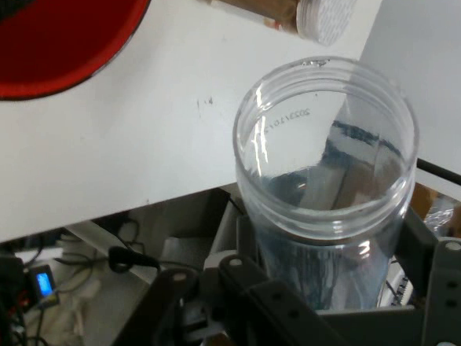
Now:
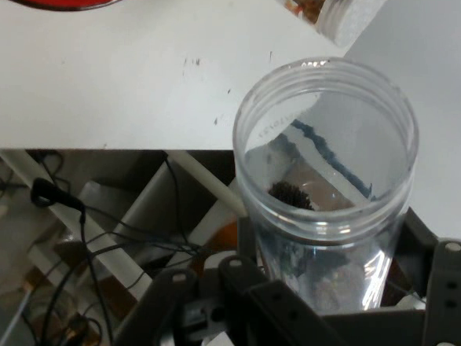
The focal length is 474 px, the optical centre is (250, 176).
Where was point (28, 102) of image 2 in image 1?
[62, 182]
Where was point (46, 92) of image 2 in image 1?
[76, 168]
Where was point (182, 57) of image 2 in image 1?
[193, 101]
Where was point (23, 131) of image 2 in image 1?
[67, 208]
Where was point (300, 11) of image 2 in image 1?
[279, 25]
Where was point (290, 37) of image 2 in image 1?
[297, 49]
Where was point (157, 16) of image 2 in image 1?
[156, 71]
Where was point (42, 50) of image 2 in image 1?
[59, 133]
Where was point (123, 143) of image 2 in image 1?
[164, 194]
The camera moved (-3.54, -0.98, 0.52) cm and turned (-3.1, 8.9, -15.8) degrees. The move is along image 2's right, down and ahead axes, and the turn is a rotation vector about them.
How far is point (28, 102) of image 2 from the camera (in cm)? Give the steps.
In image 1: (62, 182)
Lens distortion: small
Without the rotation = (62, 182) rotated by (3.1, -8.9, 15.8) degrees = (-20, 90)
Shift in x = -20 - 28 = -48 px
Pixels from centre = -20 - 250 = -270 px
Depth = (focal length · move right - pixels from centre · move ahead) / shift = (474 · (-3.54) - (-270) · 0.52) / (-48) = (-1677.96 - (-140.4)) / (-48) = -1537.56 / (-48) = 32.0 cm
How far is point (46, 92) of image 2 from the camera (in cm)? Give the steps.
In image 1: (76, 168)
Lens distortion: small
Without the rotation = (76, 168) rotated by (3.1, -8.9, 15.8) degrees = (0, 80)
Shift in x = 0 - 46 = -46 px
Pixels from centre = 0 - 250 = -250 px
Depth = (focal length · move right - pixels from centre · move ahead) / shift = (474 · (-3.54) - (-250) · 0.52) / (-46) = (-1677.96 - (-130)) / (-46) = -1547.96 / (-46) = 33.7 cm
